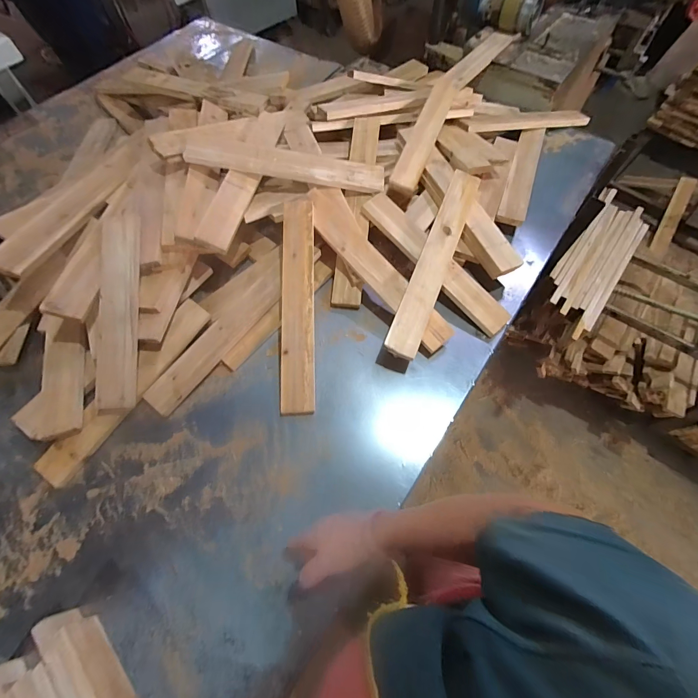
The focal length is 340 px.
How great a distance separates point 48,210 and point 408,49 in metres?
1.759

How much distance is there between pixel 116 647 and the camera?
21.46 inches

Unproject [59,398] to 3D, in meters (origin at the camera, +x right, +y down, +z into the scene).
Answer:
(-0.591, 0.100, 0.684)

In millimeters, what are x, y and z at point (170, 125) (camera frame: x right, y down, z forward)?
(-488, -612, 920)

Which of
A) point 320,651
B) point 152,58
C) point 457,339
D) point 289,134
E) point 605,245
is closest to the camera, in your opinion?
point 320,651

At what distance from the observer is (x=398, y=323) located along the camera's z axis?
718 millimetres

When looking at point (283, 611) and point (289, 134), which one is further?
point (289, 134)

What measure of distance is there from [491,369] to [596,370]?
1.343ft

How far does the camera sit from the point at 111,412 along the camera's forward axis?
0.689 meters

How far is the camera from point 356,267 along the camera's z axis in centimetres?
78.7

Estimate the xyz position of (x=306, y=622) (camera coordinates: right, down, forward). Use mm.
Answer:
(-70, 456, 558)

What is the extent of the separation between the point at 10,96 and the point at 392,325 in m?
2.028

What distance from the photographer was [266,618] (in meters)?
0.563

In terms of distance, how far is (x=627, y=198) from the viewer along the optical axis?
207.1cm

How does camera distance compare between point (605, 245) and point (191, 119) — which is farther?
point (605, 245)

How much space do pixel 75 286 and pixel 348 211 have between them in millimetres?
609

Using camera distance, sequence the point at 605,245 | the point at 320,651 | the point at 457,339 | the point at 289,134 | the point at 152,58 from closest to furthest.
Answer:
the point at 320,651 → the point at 457,339 → the point at 289,134 → the point at 605,245 → the point at 152,58

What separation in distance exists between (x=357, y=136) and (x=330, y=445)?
81.3cm

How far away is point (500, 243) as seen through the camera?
819 mm

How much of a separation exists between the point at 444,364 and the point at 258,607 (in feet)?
1.893

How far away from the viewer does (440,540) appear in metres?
0.408

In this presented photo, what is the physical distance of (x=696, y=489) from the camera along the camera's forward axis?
4.523 feet

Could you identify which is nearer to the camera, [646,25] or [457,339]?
[457,339]
